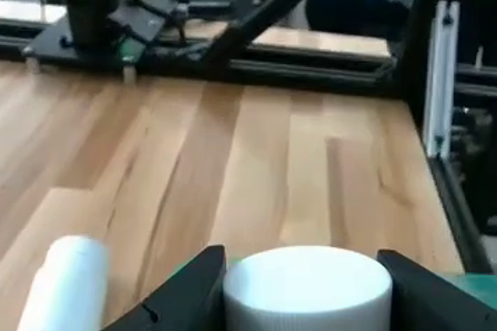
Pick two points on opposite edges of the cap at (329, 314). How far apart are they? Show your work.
Physical span ≈ 3.1 cm
Edges: (226, 314), (388, 314)
Apparent span = 388 − 226 = 162 px
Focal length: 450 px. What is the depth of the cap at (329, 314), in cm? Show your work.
Distance from the camera = focal length × physical span ÷ apparent span = 450 × 3.1 ÷ 162 = 8.6 cm
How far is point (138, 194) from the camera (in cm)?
35.6
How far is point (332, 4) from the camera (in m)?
1.827
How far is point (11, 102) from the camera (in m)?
0.445
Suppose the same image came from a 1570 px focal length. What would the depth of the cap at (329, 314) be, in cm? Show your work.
Distance from the camera = focal length × physical span ÷ apparent span = 1570 × 3.1 ÷ 162 = 30.0 cm
